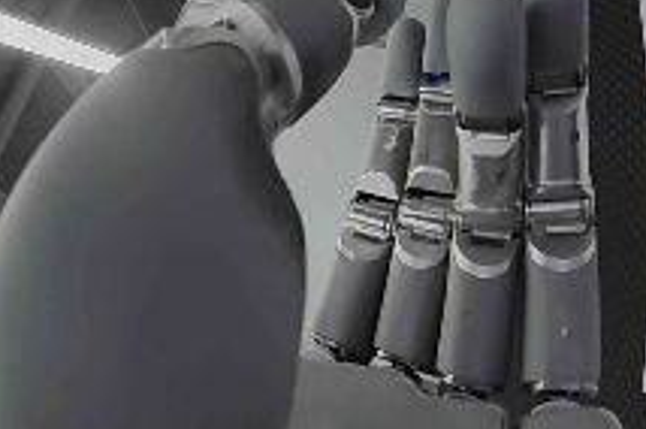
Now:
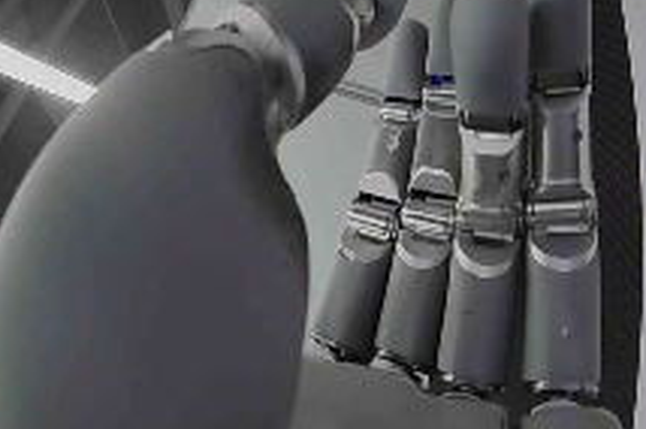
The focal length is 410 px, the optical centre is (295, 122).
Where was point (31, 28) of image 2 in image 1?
[43, 2]
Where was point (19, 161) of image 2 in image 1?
[39, 134]
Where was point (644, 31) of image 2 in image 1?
out of view
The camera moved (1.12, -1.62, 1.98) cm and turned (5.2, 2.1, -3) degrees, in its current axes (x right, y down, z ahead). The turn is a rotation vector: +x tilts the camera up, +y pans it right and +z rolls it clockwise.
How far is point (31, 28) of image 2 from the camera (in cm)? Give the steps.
In image 1: (43, 2)
Lens distortion: too large to triangulate
Estimated depth ≈ 204.6 cm
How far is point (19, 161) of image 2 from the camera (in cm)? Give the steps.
In image 1: (39, 134)
Lens distortion: too large to triangulate
Estimated depth ≈ 215.0 cm
